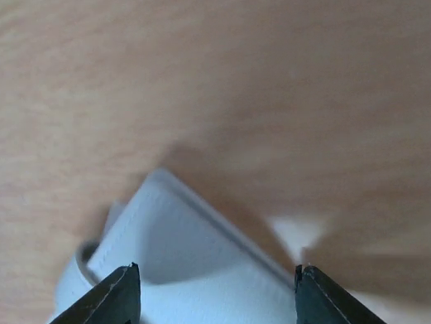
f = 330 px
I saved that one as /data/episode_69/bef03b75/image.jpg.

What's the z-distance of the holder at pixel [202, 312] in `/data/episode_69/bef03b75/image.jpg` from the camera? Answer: 10.7 centimeters
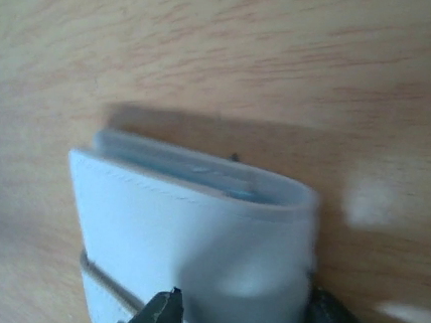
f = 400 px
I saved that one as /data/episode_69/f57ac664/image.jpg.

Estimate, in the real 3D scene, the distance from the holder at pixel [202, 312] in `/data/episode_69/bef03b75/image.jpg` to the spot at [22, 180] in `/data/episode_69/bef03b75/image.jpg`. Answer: 9.4 centimeters
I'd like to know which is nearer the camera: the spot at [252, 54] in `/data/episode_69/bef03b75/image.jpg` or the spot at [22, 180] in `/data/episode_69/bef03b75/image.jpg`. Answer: the spot at [252, 54] in `/data/episode_69/bef03b75/image.jpg`
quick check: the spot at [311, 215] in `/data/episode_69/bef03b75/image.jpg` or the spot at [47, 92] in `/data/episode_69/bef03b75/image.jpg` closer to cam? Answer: the spot at [311, 215] in `/data/episode_69/bef03b75/image.jpg`
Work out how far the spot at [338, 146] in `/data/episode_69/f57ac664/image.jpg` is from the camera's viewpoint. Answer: 7.9 centimeters
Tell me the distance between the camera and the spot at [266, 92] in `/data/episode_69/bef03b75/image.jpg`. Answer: 8.6 centimeters
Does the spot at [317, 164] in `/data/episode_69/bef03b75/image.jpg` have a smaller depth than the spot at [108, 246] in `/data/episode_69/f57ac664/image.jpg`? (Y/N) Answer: Y
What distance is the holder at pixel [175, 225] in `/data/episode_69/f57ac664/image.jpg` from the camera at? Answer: 9.7 centimeters
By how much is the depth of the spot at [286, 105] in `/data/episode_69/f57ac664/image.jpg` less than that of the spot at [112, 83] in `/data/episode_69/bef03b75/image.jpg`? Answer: 2.0 centimeters
